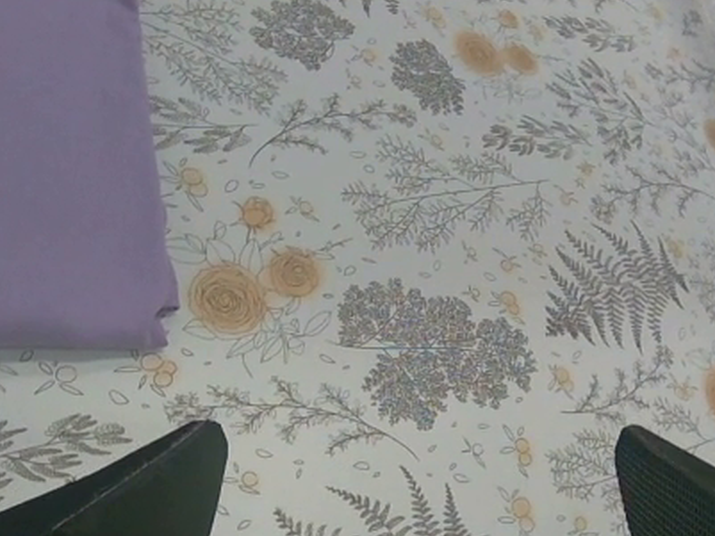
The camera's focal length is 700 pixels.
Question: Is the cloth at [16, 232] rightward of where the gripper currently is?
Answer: No

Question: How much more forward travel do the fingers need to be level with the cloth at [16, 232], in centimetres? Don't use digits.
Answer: Sixteen centimetres

